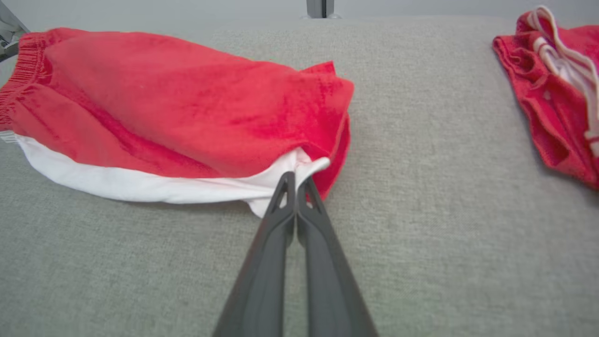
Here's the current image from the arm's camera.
Estimate how far from the lens the garment at (187, 107) is.
Approximately 14.3 cm
How far is the spot at (121, 316) from me, looking through this camera?
Approximately 12.0 cm
How much farther than the spot at (396, 314) is the spot at (534, 128) from the camera?
Approximately 4.0 cm
Report the point-to-point distance between the spot at (121, 316) and the garment at (187, 107).
Approximately 12.4 cm
